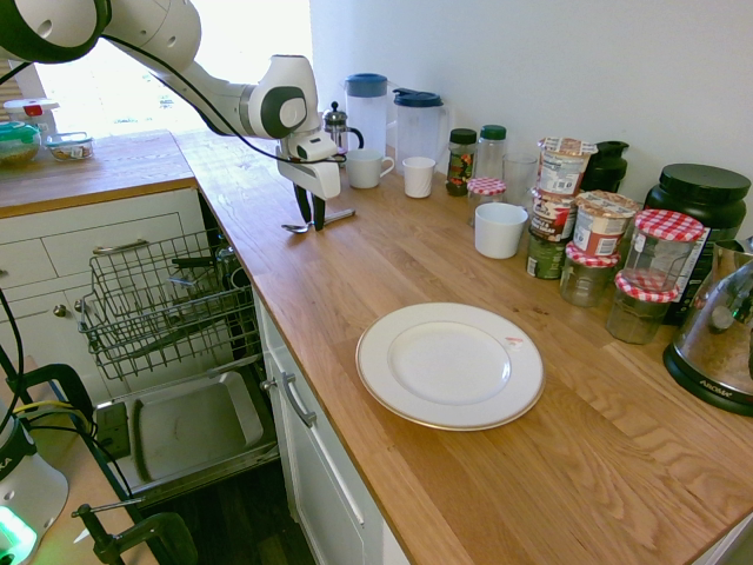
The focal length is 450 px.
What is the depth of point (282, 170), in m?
0.998
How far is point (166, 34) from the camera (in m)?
0.555
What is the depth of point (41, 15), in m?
0.396
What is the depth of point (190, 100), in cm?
75.8
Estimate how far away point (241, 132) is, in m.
0.800
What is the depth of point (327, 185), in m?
0.873
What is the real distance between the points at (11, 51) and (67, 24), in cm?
7.0
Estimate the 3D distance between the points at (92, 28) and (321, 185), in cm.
46.8
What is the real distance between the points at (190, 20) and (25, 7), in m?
0.218
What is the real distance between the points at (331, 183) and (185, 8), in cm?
37.6
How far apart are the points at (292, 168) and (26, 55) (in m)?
0.553
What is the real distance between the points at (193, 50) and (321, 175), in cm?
31.4
